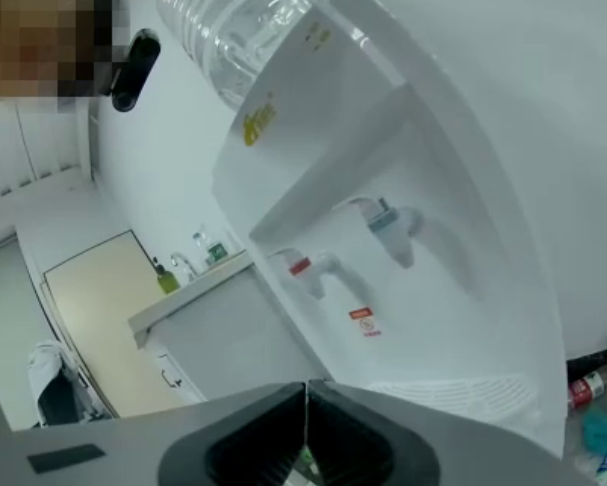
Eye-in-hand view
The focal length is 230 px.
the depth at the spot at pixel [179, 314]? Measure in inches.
23.8 inches.

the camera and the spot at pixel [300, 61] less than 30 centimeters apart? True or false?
True.

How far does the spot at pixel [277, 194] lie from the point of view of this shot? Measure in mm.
239 millimeters.

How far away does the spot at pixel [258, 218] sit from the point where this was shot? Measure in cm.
27.4 centimeters.

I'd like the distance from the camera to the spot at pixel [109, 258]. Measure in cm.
162.9 centimeters.

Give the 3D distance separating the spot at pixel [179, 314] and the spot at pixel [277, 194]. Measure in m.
0.560 meters.

